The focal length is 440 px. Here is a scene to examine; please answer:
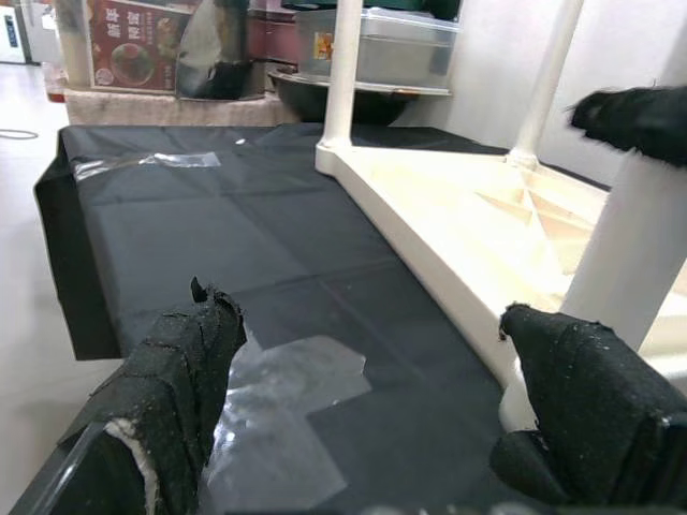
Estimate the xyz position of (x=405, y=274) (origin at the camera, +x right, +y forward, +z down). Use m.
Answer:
(0.048, 0.368, 0.012)

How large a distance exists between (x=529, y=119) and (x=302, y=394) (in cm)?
57.6

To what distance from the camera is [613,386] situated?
7.0 centimetres

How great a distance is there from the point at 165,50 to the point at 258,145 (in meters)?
0.491

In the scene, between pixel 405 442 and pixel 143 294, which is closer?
pixel 405 442

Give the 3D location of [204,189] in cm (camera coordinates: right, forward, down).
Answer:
(-15.9, 48.1, -7.8)

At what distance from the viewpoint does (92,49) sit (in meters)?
0.912

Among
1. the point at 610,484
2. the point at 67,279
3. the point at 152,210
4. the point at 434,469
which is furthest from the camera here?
the point at 67,279

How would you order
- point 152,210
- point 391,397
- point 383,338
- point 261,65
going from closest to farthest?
1. point 391,397
2. point 383,338
3. point 152,210
4. point 261,65

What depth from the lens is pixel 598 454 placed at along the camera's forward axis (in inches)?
2.83

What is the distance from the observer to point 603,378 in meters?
0.072

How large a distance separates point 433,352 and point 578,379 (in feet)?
0.665

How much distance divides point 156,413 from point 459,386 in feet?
0.705

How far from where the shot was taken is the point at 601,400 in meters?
0.072

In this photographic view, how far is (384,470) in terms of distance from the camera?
196 mm

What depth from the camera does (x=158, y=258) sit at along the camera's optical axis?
1.116 ft

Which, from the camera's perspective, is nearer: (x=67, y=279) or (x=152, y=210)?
(x=152, y=210)

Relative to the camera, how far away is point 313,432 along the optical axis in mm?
210

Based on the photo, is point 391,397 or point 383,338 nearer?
point 391,397

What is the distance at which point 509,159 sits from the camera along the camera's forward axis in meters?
0.649

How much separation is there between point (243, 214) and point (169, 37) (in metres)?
0.759

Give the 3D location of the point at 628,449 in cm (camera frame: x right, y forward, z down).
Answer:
(4.2, 6.6, 2.9)

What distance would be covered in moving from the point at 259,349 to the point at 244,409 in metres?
0.048
